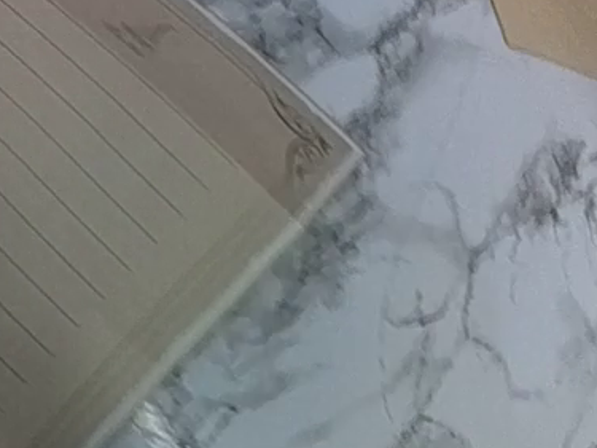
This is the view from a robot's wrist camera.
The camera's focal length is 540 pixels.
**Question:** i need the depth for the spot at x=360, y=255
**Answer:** 20.9 cm.

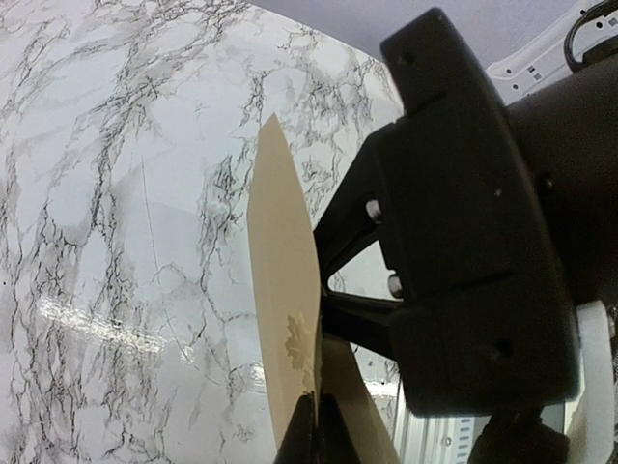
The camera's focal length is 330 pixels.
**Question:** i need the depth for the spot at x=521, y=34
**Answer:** 43.3 cm.

